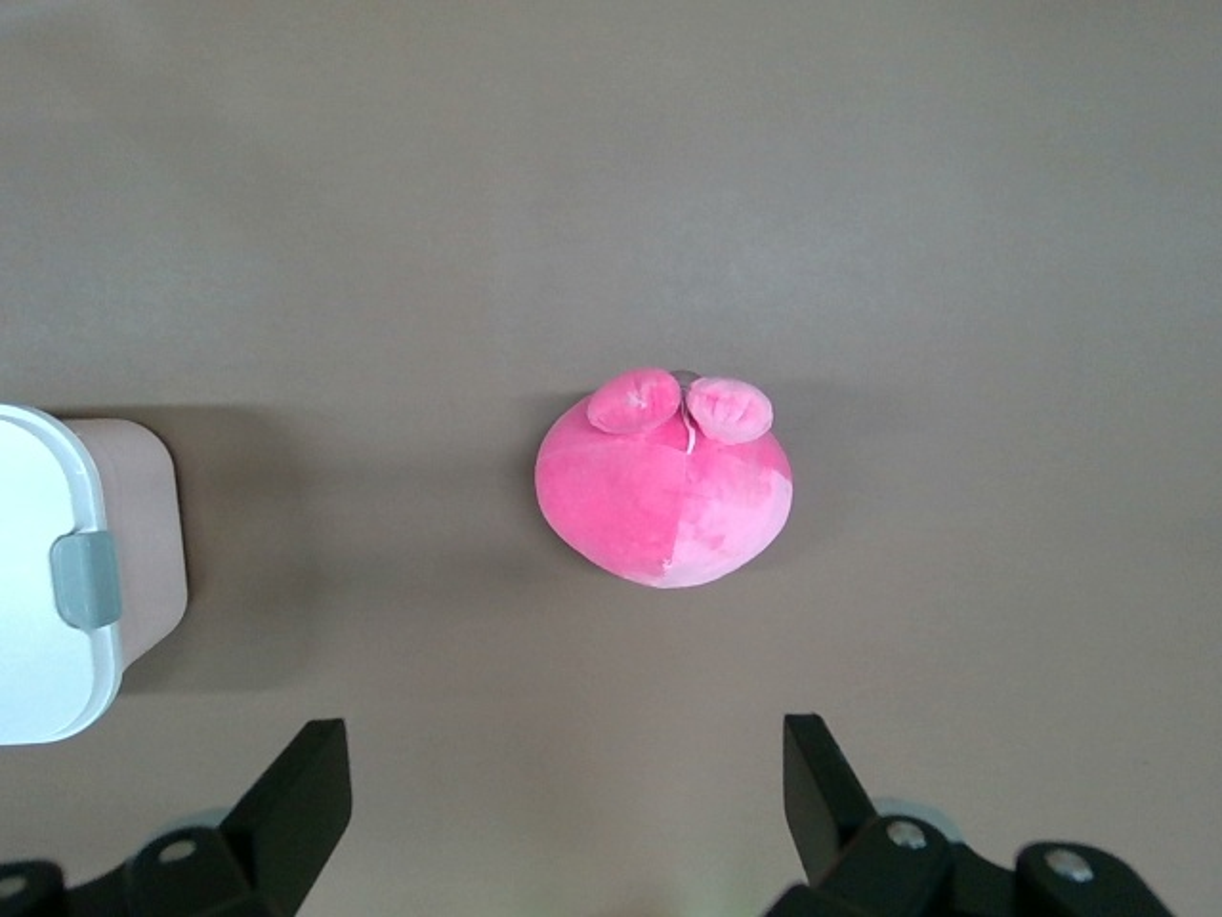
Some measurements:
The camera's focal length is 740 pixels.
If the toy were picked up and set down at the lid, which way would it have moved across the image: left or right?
Left.
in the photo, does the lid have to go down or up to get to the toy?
Up.
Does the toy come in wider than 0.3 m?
Nope.
